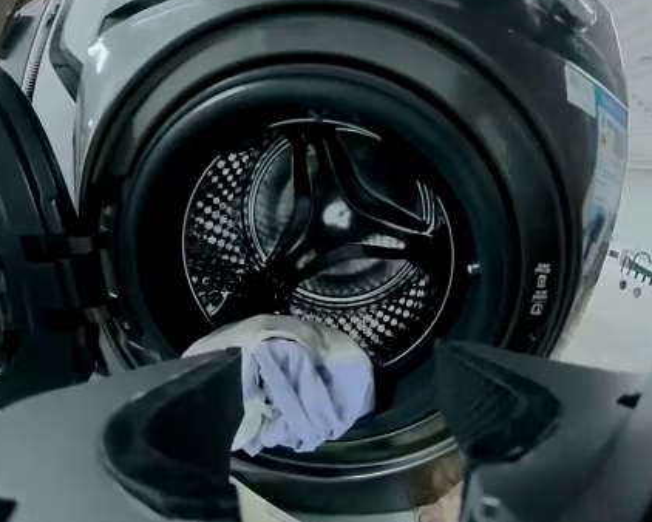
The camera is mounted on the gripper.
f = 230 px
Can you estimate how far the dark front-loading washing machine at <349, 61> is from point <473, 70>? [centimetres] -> 8.4
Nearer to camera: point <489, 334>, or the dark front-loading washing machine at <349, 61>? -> dark front-loading washing machine at <349, 61>
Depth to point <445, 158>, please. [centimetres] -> 14.0
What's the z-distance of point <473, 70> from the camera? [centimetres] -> 10.4
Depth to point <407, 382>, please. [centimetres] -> 24.7
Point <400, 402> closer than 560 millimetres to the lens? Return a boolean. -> True
